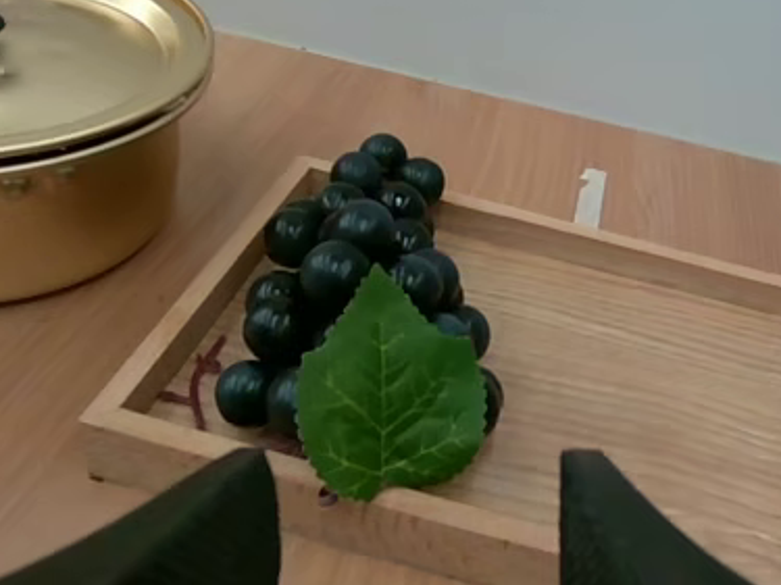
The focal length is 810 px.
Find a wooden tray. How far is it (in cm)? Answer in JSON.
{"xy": [713, 384], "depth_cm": 30.5}
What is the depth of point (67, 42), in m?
0.294
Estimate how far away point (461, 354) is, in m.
0.228
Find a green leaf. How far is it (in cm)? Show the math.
Pixel: (384, 388)
Edge pixels: (322, 487), (447, 333)
Apparent span = √((447 - 322)² + (487 - 333)²) = 198 px
True span ≈ 5.3 cm
Depth = focal length × true span / apparent span = 810 × 5.3 / 198 = 21.7 cm
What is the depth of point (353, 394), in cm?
21.6
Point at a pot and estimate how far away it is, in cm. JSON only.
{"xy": [7, 155], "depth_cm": 23.8}
